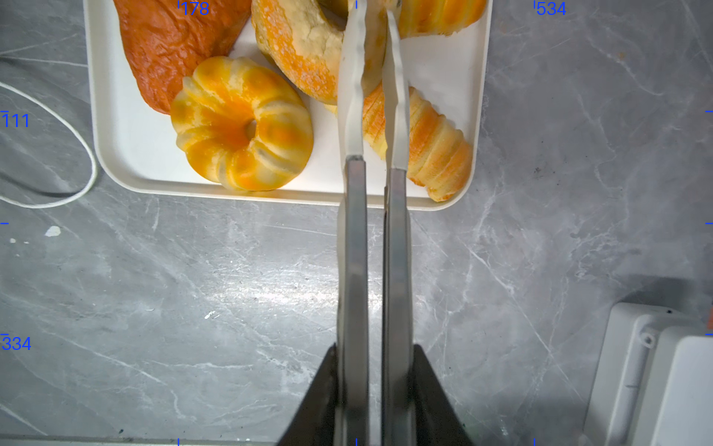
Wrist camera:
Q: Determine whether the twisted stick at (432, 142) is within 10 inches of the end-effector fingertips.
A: yep
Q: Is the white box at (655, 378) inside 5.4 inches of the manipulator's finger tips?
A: nope
